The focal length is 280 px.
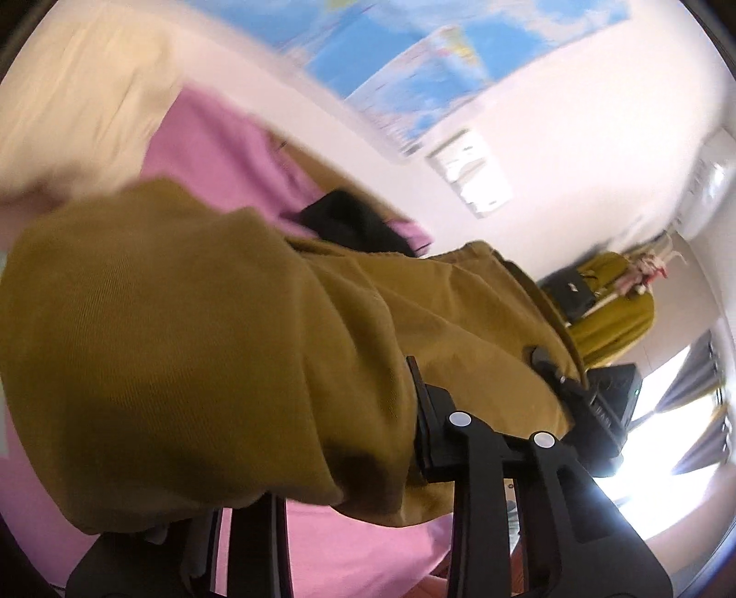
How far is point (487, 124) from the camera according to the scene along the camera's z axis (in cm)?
39.2

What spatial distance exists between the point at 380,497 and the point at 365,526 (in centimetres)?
23.9

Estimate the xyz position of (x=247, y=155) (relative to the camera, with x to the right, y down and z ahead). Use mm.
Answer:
(-168, -196, 332)

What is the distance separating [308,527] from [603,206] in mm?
1073

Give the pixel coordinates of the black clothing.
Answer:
(350, 221)

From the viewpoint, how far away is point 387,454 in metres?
0.08

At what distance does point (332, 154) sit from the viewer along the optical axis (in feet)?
1.34

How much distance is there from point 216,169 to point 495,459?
1.359 ft

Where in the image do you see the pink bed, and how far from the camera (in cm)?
[216, 152], 30.6 cm

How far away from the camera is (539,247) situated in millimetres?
825

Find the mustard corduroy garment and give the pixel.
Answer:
[193,350]

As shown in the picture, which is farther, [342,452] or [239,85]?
[239,85]

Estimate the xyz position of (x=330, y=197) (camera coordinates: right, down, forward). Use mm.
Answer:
(-62, -163, 443)

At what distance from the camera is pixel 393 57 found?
0.899 feet

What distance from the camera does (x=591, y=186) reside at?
1.863 ft

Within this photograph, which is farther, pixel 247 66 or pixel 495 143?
pixel 495 143

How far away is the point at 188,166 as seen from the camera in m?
0.29

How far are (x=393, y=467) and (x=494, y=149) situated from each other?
54.4 cm

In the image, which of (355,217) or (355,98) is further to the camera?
(355,217)

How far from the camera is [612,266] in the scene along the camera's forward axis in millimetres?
911
